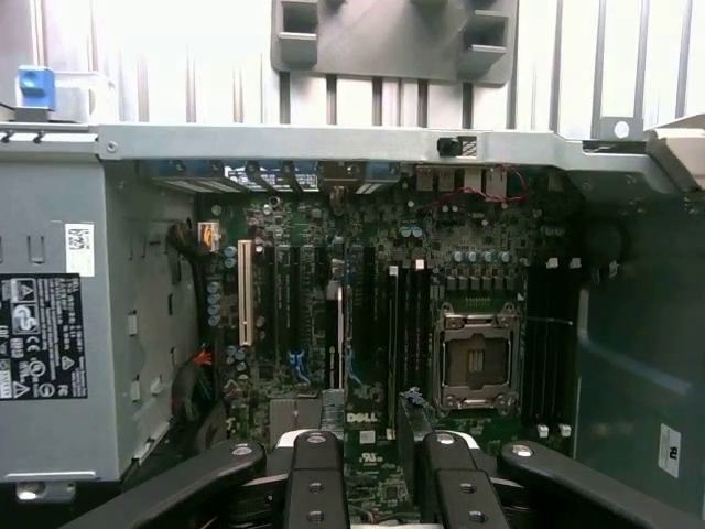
**From the camera, how far is the surface at (316, 274), in millimeters? Reply in plain English.**
365 mm from the camera.

**Can you tell how far the surface at (323, 243) is from the camera, in millimeters? Reply in plain English.**
I'd say 364 mm.

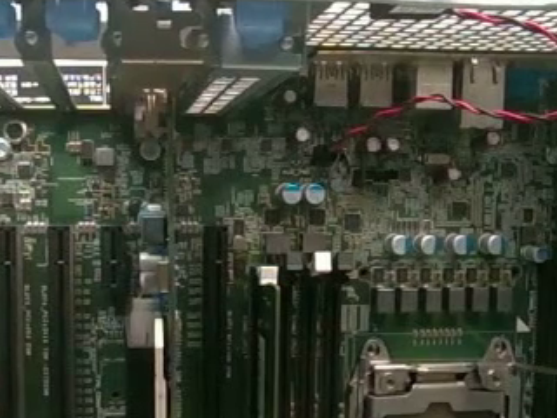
**From the camera, how far is the surface at (517, 411), in millimeters? Reply in plain English.**
307 mm from the camera.

**Can you tell how far the surface at (295, 377) is from the camera, in millimeters? Reply in plain English.**
I'd say 282 mm.

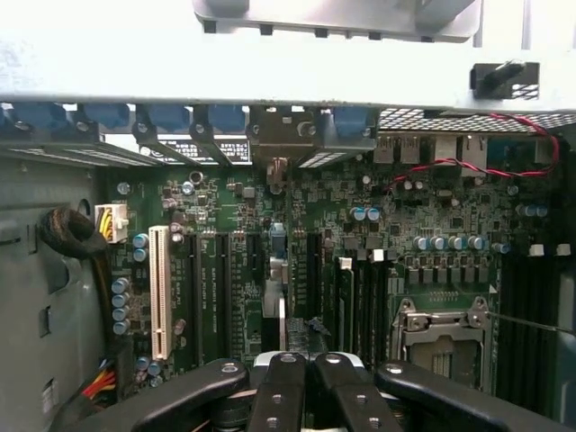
**From the camera, how far is the surface at (99, 47), in millimeters? Reply in plain English.**
84 mm from the camera.

**Can you tell how far the surface at (495, 193) is from the camera, in millimeters? Reply in plain English.**
I'd say 253 mm.

